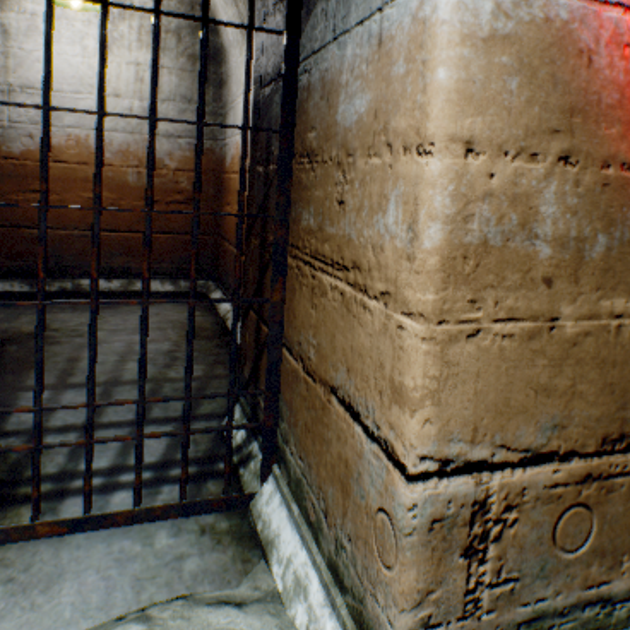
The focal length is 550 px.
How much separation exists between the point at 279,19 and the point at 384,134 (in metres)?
1.21

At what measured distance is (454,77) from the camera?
0.95 m

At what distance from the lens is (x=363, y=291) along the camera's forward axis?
1303 millimetres

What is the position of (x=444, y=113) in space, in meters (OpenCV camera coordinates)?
(0.24, -0.37, 0.96)

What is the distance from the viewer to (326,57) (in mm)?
1526

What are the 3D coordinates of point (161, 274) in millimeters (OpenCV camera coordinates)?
(-1561, -456, 5765)

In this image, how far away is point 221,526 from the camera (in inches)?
80.6

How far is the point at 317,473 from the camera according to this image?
1.66m

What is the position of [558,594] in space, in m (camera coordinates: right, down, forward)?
(0.55, 0.61, 1.32)

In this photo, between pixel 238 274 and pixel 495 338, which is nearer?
pixel 495 338

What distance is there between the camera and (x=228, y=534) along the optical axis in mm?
2004

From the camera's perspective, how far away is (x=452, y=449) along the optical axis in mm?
1135

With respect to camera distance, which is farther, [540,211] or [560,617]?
[560,617]

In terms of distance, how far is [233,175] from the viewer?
15.9 feet

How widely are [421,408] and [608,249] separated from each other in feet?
1.77

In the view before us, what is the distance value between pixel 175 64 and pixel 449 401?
5.22m

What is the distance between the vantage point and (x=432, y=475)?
1132mm

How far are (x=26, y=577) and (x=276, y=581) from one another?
0.72 meters

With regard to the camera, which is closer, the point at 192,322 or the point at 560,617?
the point at 560,617

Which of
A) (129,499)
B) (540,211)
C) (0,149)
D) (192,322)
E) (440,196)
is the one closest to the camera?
(440,196)

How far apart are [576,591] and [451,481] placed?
47cm

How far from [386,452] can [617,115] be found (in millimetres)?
870

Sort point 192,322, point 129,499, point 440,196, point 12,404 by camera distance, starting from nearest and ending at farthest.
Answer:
point 440,196, point 192,322, point 129,499, point 12,404
